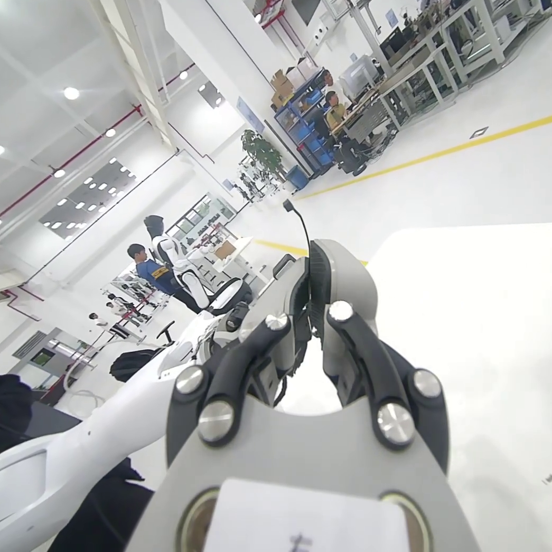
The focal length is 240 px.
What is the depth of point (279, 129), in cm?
483.0
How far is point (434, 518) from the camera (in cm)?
4.7
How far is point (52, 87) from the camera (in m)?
3.943
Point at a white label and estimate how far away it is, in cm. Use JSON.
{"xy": [256, 516], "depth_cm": 4.5}
